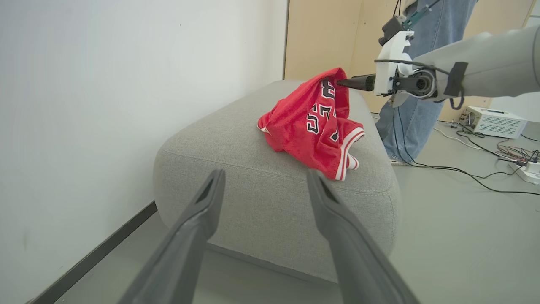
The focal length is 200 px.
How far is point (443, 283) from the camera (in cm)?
54.1
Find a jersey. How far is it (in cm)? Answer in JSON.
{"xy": [303, 130], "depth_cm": 36.6}
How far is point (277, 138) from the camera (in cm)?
38.9
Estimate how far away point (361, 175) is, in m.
0.382
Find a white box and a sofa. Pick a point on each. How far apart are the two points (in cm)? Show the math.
White box: pixel (494, 120), depth ≈ 147.1 cm
Sofa: pixel (261, 211), depth ≈ 40.5 cm
Difference in the image plane ≈ 178.8 cm
Depth difference = 147.1 - 40.5 = 106.6 cm
Total distance = √(difference in the image plane² + depth difference²) = √(178.8² + 106.6²) = 208.2 cm
